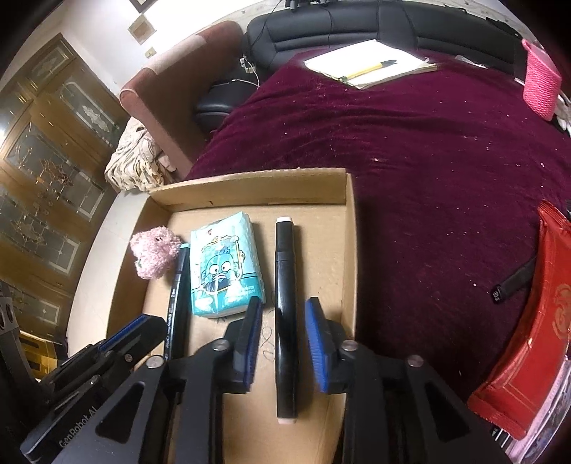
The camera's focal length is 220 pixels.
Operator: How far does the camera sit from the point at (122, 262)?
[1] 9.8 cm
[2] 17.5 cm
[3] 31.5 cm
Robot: [2] 17.5 cm
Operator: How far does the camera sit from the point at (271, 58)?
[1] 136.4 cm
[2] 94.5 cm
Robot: [2] 94.5 cm
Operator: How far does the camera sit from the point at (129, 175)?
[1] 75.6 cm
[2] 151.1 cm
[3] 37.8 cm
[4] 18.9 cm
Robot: [2] 151.1 cm
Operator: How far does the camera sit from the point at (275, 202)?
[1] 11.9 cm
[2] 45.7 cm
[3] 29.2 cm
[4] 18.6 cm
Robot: [4] 18.6 cm
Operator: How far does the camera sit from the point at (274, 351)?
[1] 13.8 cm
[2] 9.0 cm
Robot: [1] 13.8 cm
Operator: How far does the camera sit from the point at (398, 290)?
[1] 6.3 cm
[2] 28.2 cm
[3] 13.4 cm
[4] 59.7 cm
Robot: [3] 13.4 cm
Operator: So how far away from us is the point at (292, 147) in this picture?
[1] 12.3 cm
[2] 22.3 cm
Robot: [2] 22.3 cm
